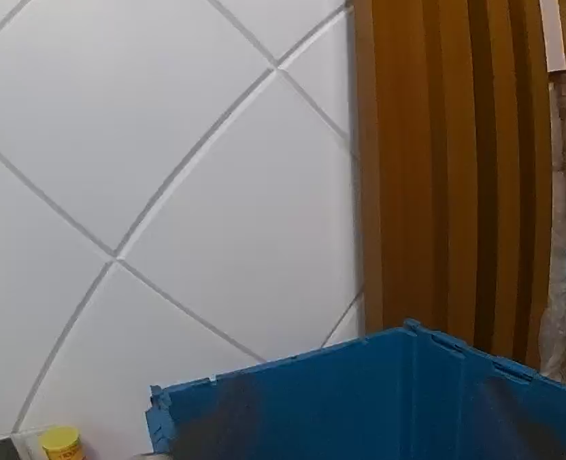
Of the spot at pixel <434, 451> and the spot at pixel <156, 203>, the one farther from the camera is the spot at pixel <156, 203>.
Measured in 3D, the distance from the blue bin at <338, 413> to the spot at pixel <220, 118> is 51.4cm.
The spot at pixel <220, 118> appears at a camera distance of 69.4cm.
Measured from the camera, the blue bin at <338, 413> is 58.6cm away.
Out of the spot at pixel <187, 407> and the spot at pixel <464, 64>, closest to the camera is the spot at pixel <187, 407>.
